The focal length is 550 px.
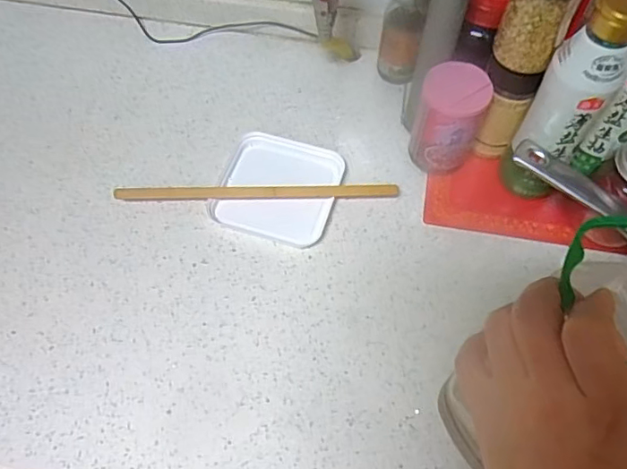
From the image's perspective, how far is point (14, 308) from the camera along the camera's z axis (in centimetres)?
53.0

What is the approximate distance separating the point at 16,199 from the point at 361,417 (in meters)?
0.426

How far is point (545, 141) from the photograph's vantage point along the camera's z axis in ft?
1.686

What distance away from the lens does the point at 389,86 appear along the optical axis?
2.192 feet

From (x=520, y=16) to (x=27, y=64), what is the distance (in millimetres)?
582

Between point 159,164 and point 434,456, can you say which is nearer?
point 434,456

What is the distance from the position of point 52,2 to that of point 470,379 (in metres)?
0.720

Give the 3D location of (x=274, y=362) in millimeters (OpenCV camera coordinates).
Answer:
(-36, 117, 506)

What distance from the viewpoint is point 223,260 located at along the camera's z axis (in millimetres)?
558

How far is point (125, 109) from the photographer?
654 mm

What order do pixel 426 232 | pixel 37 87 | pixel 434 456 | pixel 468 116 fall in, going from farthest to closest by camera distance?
pixel 37 87
pixel 426 232
pixel 468 116
pixel 434 456

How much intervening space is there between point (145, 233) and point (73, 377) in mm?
156

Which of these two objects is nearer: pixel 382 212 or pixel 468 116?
pixel 468 116

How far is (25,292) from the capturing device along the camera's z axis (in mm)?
538

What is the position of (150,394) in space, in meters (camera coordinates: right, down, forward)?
(-0.145, 0.142, 0.490)

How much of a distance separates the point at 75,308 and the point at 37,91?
30.3cm

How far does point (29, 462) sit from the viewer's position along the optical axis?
0.464m

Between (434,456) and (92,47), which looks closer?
(434,456)

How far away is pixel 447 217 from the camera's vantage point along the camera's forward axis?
57.9 centimetres

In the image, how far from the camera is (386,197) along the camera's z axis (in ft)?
1.889

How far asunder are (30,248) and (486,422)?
0.478m

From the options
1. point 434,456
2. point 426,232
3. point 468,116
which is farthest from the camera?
point 426,232

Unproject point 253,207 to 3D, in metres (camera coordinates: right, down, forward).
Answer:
(-0.062, -0.029, 0.578)
